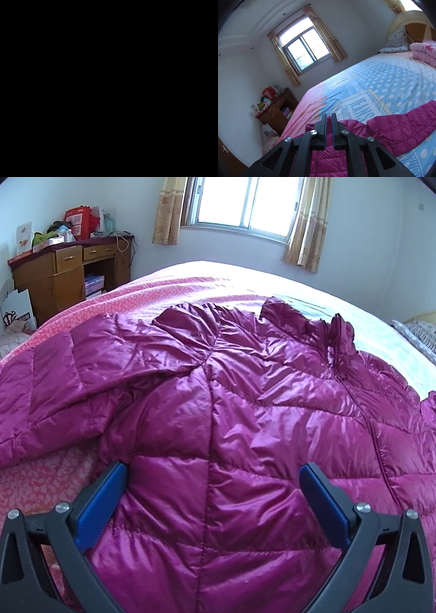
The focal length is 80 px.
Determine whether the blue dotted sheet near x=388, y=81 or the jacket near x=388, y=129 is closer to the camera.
The jacket is closest.
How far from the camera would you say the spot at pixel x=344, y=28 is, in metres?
Approximately 1.60 metres.
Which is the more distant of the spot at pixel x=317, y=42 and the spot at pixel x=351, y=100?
The more distant is the spot at pixel x=317, y=42.
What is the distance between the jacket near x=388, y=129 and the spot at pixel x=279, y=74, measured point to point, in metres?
That's roughly 2.63 metres.
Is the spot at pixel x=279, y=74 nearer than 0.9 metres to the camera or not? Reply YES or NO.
NO
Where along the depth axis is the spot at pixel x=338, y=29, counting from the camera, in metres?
I'd estimate 1.63 metres.
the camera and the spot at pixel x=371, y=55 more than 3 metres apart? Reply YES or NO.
NO
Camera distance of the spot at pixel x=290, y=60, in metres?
Looks like 2.05 metres.
